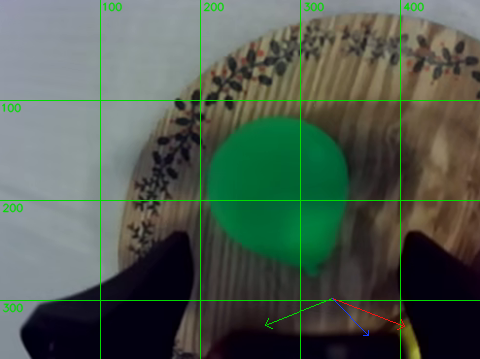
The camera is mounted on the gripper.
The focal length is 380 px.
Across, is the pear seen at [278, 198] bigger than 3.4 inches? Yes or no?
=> no
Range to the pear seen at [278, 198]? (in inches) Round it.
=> 6
